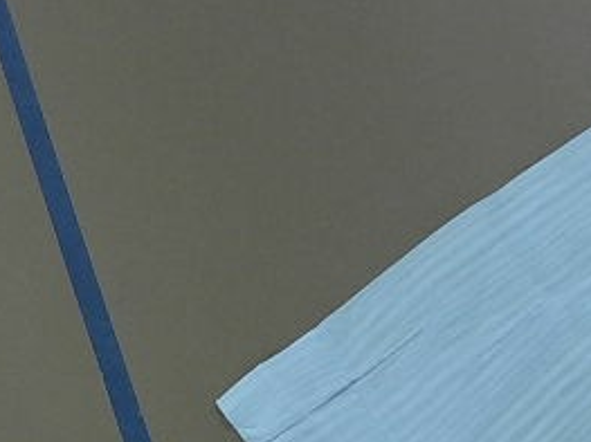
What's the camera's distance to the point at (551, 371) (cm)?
38.9 cm
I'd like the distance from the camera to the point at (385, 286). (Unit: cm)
40.6 cm
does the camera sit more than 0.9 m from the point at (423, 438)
nope
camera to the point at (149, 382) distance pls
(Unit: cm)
40.1 cm
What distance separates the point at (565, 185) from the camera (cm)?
41.4 cm
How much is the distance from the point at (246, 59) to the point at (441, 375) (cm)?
15.5 cm
